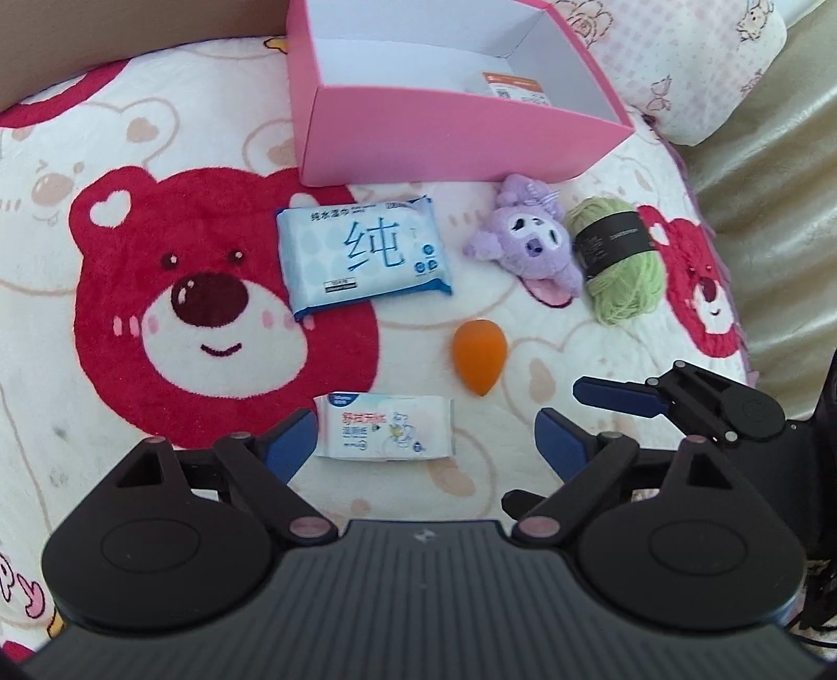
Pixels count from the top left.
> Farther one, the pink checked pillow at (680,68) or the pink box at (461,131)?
pink checked pillow
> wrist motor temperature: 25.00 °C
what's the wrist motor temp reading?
The wrist motor is reading 25.00 °C.
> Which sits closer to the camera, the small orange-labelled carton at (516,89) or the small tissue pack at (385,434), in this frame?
small tissue pack
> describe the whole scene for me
A black gripper is over a soft white blanket printed with red bear faces. A few small items are spread out in front of it, with an open pink box behind them. There's a patterned pillow and some shiny beige fabric off to the right.
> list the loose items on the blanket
Pink box, blue and white wipes pack, smaller white pack, purple plush, green yarn and an orange egg-shaped object.
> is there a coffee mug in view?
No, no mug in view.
